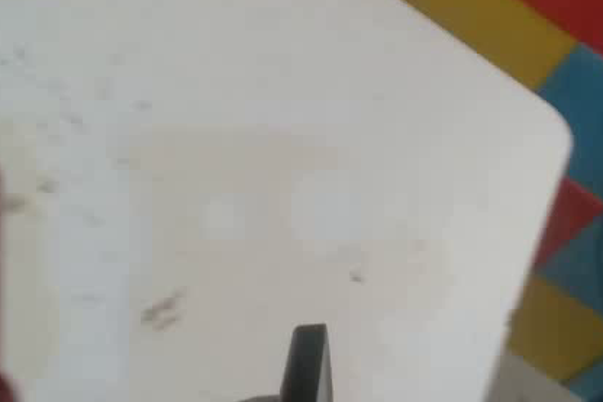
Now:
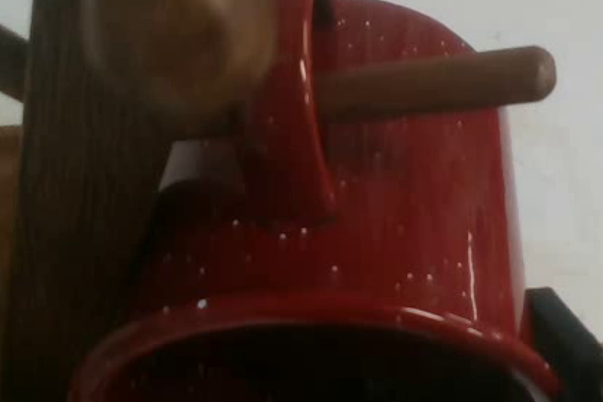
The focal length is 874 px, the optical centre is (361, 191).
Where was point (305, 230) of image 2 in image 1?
out of view
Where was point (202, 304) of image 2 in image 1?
out of view
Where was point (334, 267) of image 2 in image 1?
out of view
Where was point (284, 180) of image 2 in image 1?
out of view
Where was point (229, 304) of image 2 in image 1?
out of view
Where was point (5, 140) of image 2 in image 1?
out of view
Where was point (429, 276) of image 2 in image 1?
out of view
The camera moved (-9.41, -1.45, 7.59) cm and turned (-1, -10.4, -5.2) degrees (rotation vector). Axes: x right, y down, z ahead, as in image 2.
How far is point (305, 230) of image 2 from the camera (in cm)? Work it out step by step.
Match in image 1: out of view, so can't triangulate
Depth ~ 13.9 cm
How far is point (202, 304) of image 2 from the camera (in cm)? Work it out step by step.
Match in image 1: out of view, so can't triangulate
Depth ~ 13.4 cm
